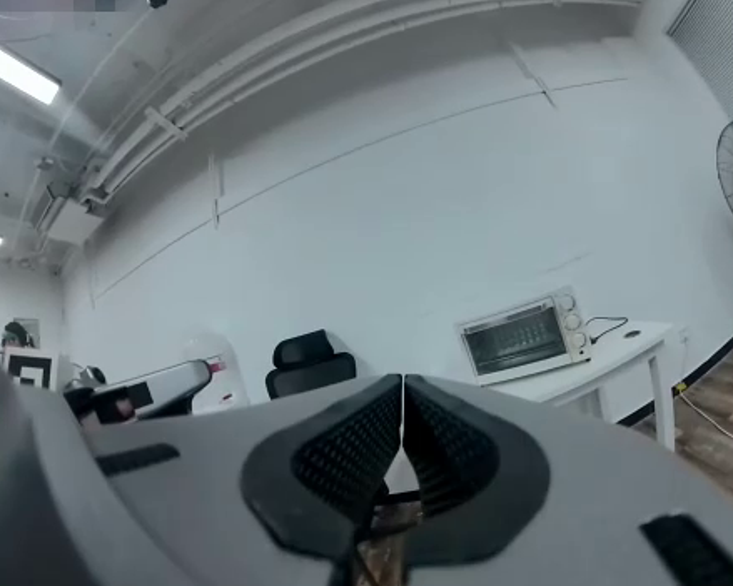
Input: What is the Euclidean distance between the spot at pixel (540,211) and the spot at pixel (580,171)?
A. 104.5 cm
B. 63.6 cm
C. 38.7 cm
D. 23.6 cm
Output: C. 38.7 cm
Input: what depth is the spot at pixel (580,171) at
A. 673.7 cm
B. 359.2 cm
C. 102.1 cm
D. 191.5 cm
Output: C. 102.1 cm
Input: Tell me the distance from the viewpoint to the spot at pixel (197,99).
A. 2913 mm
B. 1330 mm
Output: B. 1330 mm
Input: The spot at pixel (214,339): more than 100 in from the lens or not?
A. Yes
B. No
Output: B. No
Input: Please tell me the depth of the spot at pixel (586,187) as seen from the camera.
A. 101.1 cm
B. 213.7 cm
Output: A. 101.1 cm
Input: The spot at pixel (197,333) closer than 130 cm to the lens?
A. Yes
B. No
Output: B. No
